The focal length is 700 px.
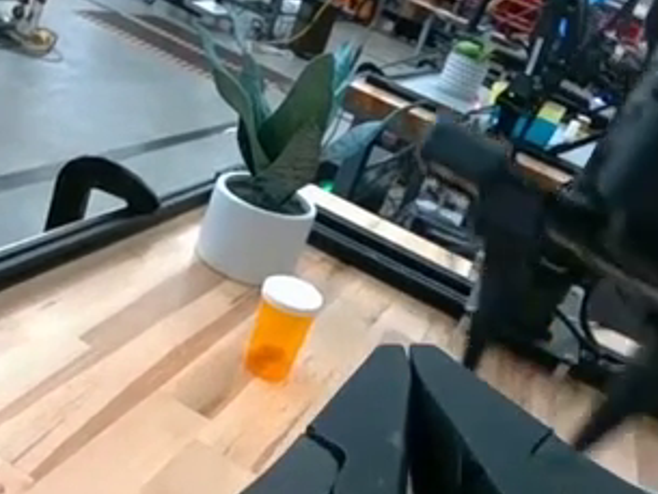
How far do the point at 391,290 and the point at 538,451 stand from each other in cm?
68.1

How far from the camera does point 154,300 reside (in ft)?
1.857

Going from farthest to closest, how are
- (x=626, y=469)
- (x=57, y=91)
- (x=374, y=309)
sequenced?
(x=57, y=91) → (x=374, y=309) → (x=626, y=469)

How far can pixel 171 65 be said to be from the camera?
15.578 feet

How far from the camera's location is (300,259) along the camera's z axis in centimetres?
73.5

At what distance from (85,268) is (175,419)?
181 mm

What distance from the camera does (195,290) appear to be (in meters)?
0.605

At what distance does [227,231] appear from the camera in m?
0.638

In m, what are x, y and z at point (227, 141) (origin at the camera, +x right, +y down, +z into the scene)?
(-0.542, -0.568, 3.798)

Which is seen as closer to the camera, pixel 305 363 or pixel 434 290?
pixel 305 363

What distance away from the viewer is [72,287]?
54.1cm

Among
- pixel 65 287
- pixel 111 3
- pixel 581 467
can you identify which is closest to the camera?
pixel 581 467

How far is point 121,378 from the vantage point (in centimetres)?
47.0

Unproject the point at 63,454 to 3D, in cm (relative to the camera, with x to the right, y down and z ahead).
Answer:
(-14.9, 11.7, 39.6)

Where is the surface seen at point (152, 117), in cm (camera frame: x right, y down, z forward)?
(-93.0, -68.2, 373.1)

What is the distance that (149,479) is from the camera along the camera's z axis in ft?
1.318

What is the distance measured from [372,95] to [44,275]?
4.499 ft

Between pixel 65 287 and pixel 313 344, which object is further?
pixel 313 344

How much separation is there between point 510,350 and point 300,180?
11.19 inches

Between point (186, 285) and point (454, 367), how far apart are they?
0.529 meters

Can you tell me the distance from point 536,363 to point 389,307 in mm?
161

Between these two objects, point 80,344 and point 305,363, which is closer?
point 80,344

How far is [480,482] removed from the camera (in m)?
0.067
